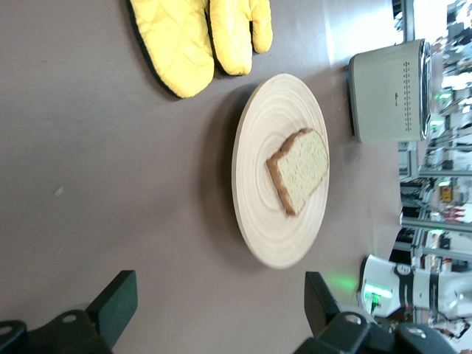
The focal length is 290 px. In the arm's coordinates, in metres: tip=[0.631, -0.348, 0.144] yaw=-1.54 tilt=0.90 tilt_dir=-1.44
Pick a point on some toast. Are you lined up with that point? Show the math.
Toast: pixel (302, 169)
Going straight down, the gripper lands at: (98, 249)
Error right in the picture ≈ 0.336 m
Error up in the picture ≈ 0.074 m
Picture right, in the arm's axes = (cos(yaw), sin(yaw)) = (cos(-1.54), sin(-1.54)) = (0.031, -1.000)
Picture up, in the arm's axes = (-sin(yaw), cos(yaw)) = (1.000, 0.031)
Move = error right × picture right + error up × picture up = 0.336 × (0.031, -1.000) + 0.074 × (1.000, 0.031) = (0.084, -0.334) m
Target = tip + move = (0.631, -0.348) + (0.084, -0.334) = (0.715, -0.682) m
Distance to move = √(0.084² + (-0.334)²) = 0.344 m
Lined up (within 0.02 m)? 0.344 ≥ 0.02, so no
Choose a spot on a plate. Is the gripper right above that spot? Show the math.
Plate: pixel (257, 184)
Going straight down, the gripper lands at: (98, 249)
Error right in the picture ≈ 0.236 m
Error up in the picture ≈ 0.053 m
Picture right, in the arm's axes = (cos(yaw), sin(yaw)) = (cos(-1.54), sin(-1.54)) = (0.031, -1.000)
Picture up, in the arm's axes = (-sin(yaw), cos(yaw)) = (1.000, 0.031)
Move = error right × picture right + error up × picture up = 0.236 × (0.031, -1.000) + 0.053 × (1.000, 0.031) = (0.060, -0.234) m
Target = tip + move = (0.631, -0.348) + (0.060, -0.234) = (0.691, -0.582) m
Distance to move = √(0.060² + (-0.234)²) = 0.242 m
Lined up (within 0.02 m)? 0.242 ≥ 0.02, so no
